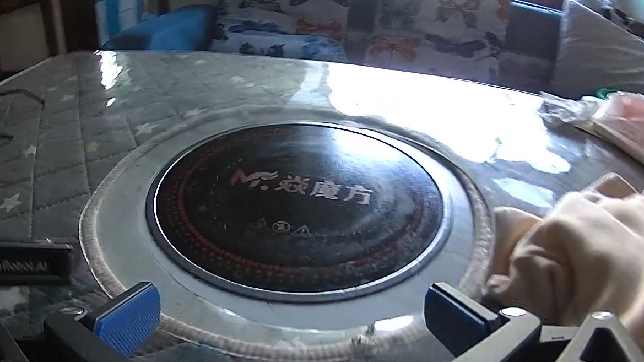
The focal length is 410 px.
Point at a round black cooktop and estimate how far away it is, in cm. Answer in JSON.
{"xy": [302, 212], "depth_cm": 29.4}
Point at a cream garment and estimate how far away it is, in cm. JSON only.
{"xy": [615, 247], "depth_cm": 16.2}
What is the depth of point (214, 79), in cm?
53.1
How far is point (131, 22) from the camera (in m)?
3.290
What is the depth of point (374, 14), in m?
1.711
